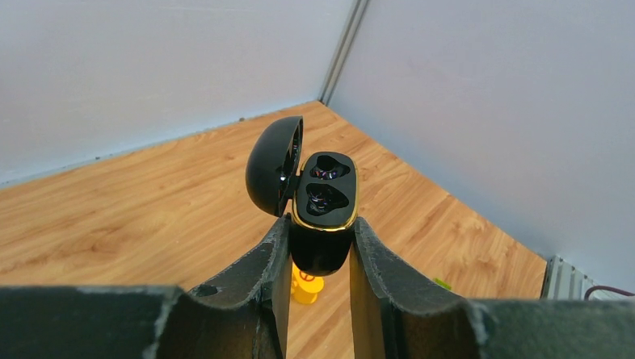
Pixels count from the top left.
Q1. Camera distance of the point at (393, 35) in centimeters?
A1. 86.9

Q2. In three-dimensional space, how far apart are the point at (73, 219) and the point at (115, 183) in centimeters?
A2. 8.7

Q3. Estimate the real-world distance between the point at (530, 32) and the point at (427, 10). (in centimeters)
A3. 22.6

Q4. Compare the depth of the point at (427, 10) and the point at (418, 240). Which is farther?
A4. point at (427, 10)

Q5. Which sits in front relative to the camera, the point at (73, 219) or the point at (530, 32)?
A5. point at (73, 219)

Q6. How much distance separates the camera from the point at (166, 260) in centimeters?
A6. 47.9

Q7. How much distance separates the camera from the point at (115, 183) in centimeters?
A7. 54.9

